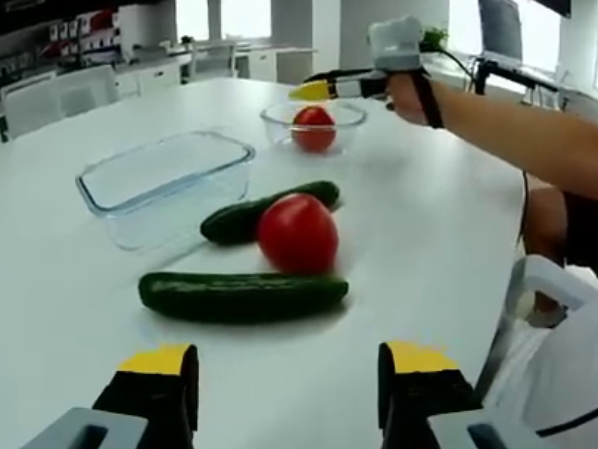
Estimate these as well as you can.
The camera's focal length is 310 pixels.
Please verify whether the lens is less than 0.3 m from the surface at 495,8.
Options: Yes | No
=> No
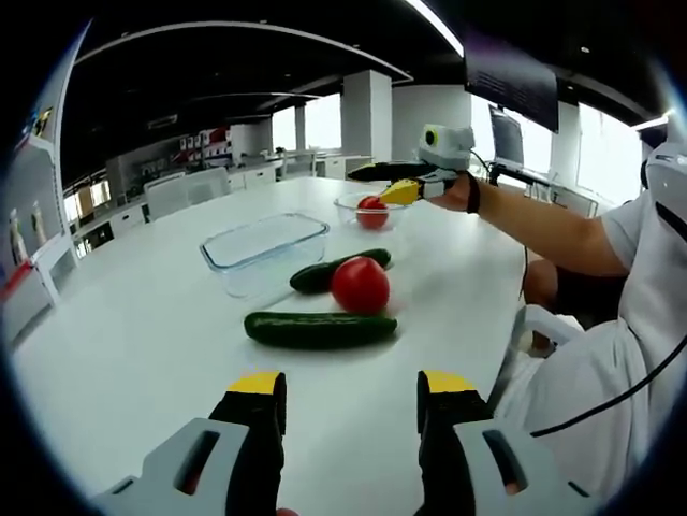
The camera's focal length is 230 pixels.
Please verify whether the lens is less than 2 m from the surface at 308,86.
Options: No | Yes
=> No
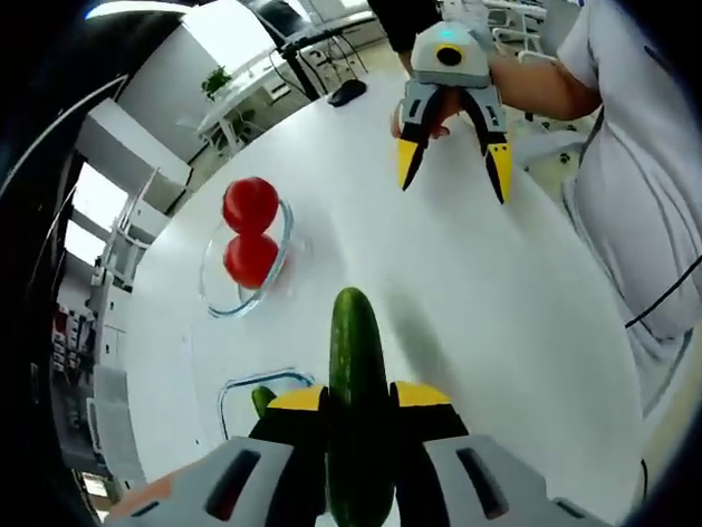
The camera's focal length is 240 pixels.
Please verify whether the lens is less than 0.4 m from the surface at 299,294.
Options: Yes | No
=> Yes
